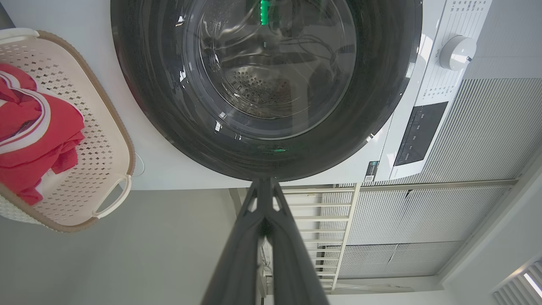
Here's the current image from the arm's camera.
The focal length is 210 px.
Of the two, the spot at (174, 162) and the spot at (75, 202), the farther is the spot at (174, 162).
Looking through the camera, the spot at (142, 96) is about 37.3 cm away.
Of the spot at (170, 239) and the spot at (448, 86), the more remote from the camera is the spot at (170, 239).
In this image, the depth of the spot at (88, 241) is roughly 48.8 cm.
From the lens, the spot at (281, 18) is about 36.2 cm away.
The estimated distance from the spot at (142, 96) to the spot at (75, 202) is 24.5 cm.
